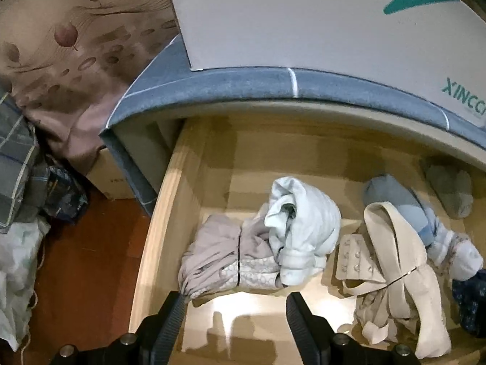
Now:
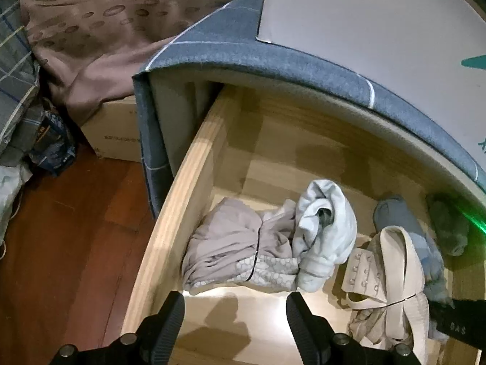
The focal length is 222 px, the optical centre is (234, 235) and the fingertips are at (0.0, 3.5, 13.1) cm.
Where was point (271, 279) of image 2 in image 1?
[256, 280]
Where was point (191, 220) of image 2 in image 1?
[181, 241]
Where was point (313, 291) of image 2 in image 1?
[299, 283]
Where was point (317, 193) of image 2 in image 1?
[282, 191]
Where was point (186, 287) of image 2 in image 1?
[185, 300]
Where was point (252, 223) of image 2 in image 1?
[232, 232]
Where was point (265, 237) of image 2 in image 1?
[244, 242]
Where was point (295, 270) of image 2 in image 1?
[275, 267]
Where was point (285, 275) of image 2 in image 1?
[268, 274]
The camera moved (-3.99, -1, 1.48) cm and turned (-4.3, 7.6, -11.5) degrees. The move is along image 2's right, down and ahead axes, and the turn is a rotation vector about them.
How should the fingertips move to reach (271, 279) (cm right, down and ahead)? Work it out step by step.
Match in image 1: (256, 280)
Lens distortion: small
With the camera's turn undone = (256, 280) rotated by (4.3, -7.6, 11.5) degrees = (219, 263)
Shift in x = 219 - 271 = -52 px
Pixels from centre = 219 - 234 = -15 px
Depth = (focal length * move right - pixels from centre * move ahead) / shift = (222 * (-3.99) - (-15) * 1.48) / (-52) = (-885.78 - (-22.2)) / (-52) = -863.58 / (-52) = 16.6 cm
Right of the camera = (x - centre x) * depth / focal length = (271 - 234) * 16.6 / 222 = 2.8 cm
Down from the camera = (y - centre y) * depth / focal length = (279 - 235) * 16.6 / 222 = 3.3 cm
Offset = (right, down, depth) - fingertips = (2.8, 3.3, 16.6) - (0.0, 3.5, 13.1) = (2.8, -0.2, 3.5) cm
Would closing now pinch that exact spot? no
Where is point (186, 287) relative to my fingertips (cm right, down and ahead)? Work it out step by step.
Match in image 1: (185, 300)
Lens distortion: small
With the camera's turn undone = (185, 300) rotated by (4.3, -7.6, 11.5) degrees = (144, 270)
Shift in x = 144 - 186 = -42 px
Pixels from centre = 144 - 234 = -90 px
Depth = (focal length * move right - pixels from centre * move ahead) / shift = (222 * (-3.99) - (-90) * 1.48) / (-42) = (-885.78 - (-133.2)) / (-42) = -752.58 / (-42) = 17.9 cm
Right of the camera: about -4.1 cm
Down from the camera: about 4.4 cm
Offset = (right, down, depth) - fingertips = (-4.1, 4.4, 17.9) - (0.0, 3.5, 13.1) = (-4.1, 0.9, 4.8) cm
Would closing now pinch that exact spot? no
